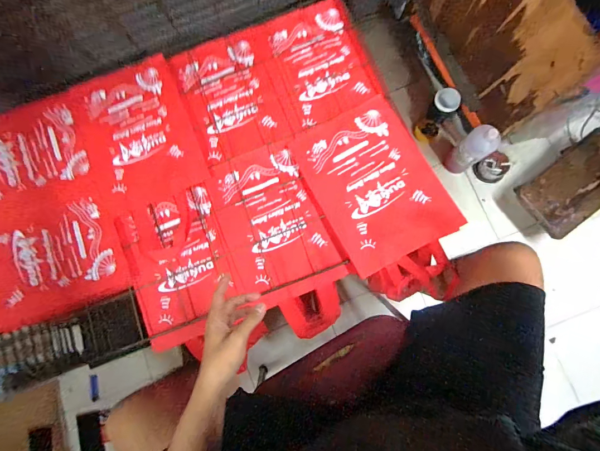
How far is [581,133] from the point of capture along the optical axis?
114.1cm

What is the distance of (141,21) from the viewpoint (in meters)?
0.749

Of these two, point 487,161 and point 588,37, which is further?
point 487,161

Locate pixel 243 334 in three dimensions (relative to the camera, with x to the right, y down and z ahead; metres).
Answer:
(-0.074, 0.143, 0.433)

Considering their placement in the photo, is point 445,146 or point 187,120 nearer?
point 187,120

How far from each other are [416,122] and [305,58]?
50.8 centimetres

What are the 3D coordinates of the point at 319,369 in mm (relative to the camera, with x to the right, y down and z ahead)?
(36, 268, 613)

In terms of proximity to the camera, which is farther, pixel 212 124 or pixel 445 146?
pixel 445 146

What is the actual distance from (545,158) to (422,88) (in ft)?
1.648

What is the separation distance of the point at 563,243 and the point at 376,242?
2.463ft

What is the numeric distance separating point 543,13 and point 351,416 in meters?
0.890

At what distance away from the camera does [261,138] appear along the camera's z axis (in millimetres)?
811

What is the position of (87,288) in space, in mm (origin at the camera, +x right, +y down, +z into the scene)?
(-511, 152, 793)

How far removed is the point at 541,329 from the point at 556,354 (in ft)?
2.180

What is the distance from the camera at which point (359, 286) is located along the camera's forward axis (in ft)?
3.476

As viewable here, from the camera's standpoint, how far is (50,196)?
80.4cm

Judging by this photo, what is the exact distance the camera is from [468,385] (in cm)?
55.6

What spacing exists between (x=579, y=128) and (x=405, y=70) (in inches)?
24.71

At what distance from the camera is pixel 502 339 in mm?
560

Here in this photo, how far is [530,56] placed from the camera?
762mm

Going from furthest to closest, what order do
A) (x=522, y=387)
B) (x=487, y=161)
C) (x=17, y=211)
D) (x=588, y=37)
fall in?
1. (x=487, y=161)
2. (x=17, y=211)
3. (x=588, y=37)
4. (x=522, y=387)

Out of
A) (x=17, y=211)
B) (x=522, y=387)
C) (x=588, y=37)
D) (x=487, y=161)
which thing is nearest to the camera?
(x=522, y=387)

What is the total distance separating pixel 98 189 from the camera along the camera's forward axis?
0.792 meters
